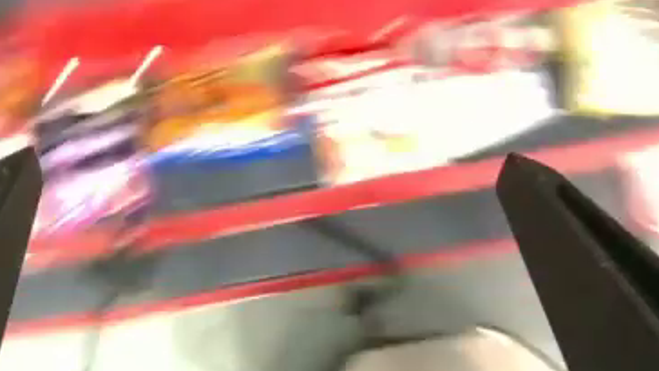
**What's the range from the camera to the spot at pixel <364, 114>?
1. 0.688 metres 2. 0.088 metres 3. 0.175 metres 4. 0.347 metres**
1. 0.688 metres

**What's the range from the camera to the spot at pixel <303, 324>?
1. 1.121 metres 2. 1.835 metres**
1. 1.121 metres

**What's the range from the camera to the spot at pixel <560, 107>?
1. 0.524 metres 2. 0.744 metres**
2. 0.744 metres

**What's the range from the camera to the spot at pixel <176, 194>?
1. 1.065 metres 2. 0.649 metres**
2. 0.649 metres

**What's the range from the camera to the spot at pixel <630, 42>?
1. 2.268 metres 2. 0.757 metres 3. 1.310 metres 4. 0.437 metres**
2. 0.757 metres

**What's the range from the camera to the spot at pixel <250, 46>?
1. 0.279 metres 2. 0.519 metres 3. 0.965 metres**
1. 0.279 metres

